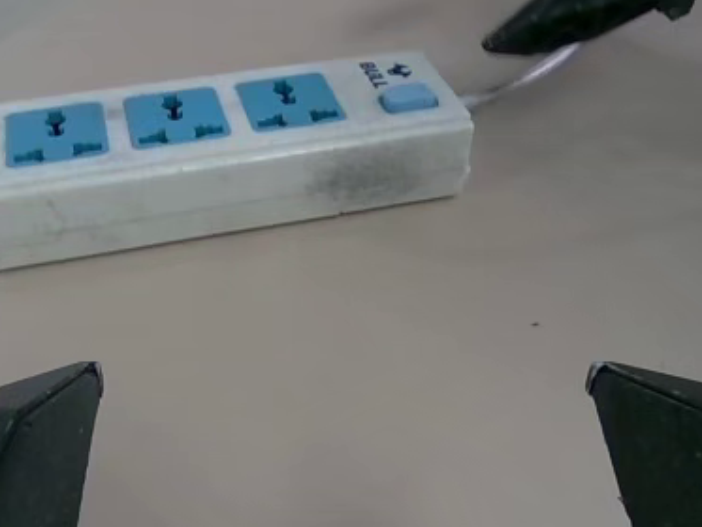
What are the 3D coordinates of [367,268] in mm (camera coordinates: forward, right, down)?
(250, 5, 2)

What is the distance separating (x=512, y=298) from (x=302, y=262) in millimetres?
69

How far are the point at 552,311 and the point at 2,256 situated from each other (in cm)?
17.6

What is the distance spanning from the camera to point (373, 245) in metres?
0.259

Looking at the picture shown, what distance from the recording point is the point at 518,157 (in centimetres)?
30.1

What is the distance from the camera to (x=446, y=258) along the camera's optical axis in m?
0.257

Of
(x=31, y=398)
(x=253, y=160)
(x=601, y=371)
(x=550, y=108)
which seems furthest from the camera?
(x=550, y=108)

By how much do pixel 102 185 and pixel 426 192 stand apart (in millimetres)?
114

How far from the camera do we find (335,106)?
263 millimetres

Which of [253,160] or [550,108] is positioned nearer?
[253,160]

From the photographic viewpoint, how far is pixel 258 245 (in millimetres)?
255

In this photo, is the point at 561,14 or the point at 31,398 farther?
the point at 561,14

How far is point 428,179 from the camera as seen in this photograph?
27.2 centimetres

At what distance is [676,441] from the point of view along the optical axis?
84mm

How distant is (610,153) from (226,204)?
0.503 feet

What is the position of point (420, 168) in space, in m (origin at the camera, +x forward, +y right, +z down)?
(0.267, 0.024, -0.033)

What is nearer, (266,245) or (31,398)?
(31,398)

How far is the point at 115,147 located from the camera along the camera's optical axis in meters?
0.239

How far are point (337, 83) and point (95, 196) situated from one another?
0.097 meters

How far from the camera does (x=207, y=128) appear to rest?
25.0cm

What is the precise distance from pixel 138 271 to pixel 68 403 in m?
0.162

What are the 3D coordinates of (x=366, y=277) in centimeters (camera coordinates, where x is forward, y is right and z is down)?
(24.7, 0.5, 0.5)

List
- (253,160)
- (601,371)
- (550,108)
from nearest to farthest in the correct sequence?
(601,371) → (253,160) → (550,108)
